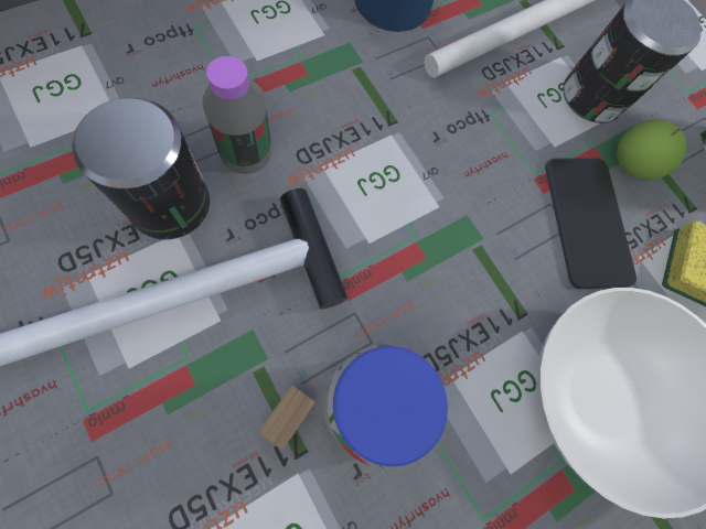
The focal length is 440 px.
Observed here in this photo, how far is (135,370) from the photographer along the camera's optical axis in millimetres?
371

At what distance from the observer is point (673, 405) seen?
1.305 ft

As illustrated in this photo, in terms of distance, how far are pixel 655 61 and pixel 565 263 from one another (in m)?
0.199

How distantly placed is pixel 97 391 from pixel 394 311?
0.258 metres

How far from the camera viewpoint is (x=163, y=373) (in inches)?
14.68

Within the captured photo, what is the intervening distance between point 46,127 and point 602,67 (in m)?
0.545

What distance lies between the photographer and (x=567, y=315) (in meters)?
0.382

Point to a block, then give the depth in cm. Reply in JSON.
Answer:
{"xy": [287, 417], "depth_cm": 35.3}

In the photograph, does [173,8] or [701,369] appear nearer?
[701,369]

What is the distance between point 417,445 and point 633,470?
0.749 ft

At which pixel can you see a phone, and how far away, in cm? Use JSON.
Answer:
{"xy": [589, 224], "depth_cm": 44.8}

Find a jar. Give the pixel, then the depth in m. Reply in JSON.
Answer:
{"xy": [386, 406], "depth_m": 0.281}

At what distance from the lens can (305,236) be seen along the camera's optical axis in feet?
1.295

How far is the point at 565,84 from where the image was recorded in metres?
0.497

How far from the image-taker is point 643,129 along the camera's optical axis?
17.39 inches

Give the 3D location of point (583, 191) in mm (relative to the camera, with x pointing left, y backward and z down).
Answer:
(-237, -458, -76)

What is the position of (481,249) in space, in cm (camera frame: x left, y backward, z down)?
(-12.6, -43.6, -1.5)

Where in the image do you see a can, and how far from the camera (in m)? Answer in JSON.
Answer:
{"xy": [142, 166], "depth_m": 0.308}

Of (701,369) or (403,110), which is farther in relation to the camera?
(403,110)

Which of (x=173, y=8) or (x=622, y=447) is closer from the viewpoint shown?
(x=622, y=447)

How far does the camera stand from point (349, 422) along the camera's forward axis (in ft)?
0.905
